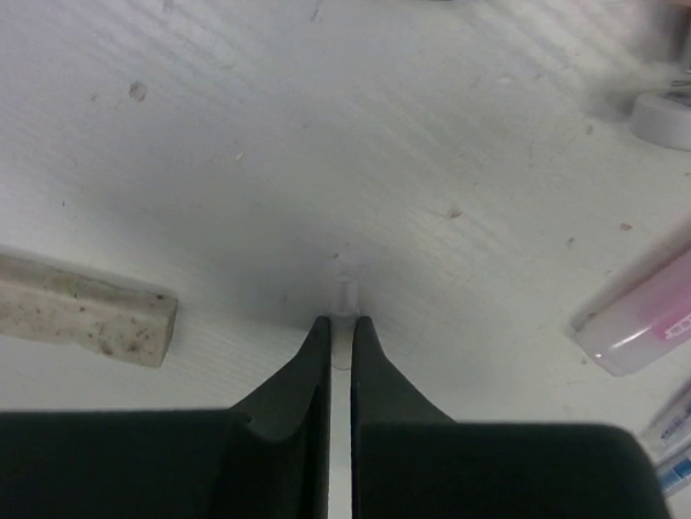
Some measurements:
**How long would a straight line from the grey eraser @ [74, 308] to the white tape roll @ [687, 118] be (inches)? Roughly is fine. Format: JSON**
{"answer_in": 6}

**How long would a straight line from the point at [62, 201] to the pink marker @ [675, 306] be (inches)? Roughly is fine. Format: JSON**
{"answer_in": 7}

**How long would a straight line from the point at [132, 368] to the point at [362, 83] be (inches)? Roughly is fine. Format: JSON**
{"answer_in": 5}

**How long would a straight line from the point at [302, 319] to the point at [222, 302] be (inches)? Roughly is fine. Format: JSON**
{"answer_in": 1}

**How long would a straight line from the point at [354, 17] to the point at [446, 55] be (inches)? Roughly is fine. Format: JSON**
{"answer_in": 1}

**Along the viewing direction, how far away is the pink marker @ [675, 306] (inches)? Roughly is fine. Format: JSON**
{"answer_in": 5}

